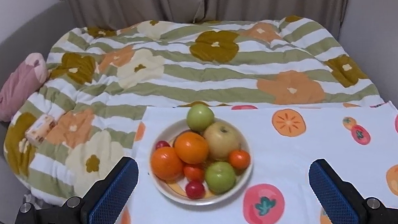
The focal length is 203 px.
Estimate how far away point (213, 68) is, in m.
0.916
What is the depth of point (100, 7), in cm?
118.0
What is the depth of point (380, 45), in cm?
90.3
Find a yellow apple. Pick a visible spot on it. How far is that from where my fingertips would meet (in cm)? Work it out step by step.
Where the fingertips would meet: pixel (223, 154), depth ≈ 13.1 cm
Yellow apple: pixel (222, 140), depth ≈ 35.1 cm
Forward = object depth - fingertip depth = 35.1 - 13.1 = 22.0 cm
Right of the fingertips ≈ -0.3 cm
Down from the fingertips ≈ 3.3 cm
Total distance = √(forward² + right² + down²) = √(22.0² + (-0.3)² + 3.3²) = 22.2 cm
